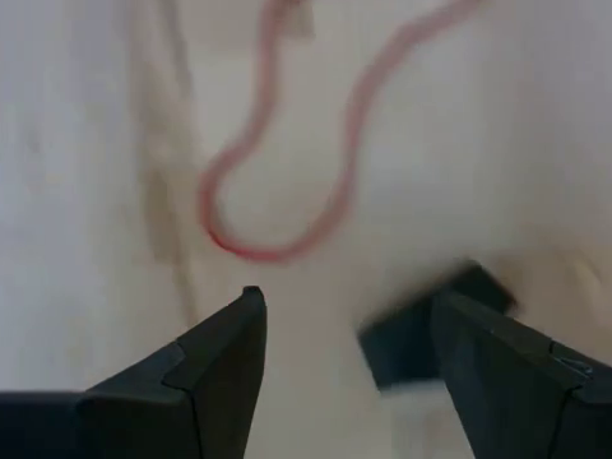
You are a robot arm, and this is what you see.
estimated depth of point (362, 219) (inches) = 5
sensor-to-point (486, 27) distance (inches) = 5
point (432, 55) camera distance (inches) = 5
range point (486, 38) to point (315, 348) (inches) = 5
